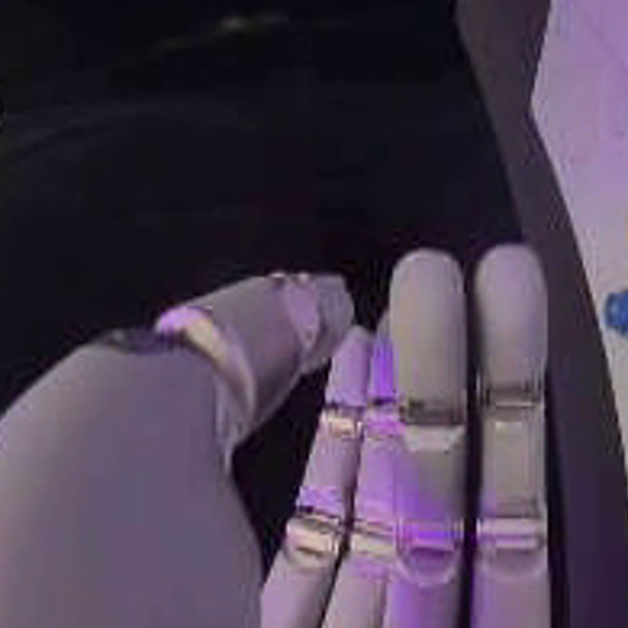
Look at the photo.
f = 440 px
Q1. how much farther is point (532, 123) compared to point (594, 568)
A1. Around 160mm.

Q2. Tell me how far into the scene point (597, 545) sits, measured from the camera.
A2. Around 243mm.

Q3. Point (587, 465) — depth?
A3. Around 275mm.

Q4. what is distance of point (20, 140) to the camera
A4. Around 1214mm.

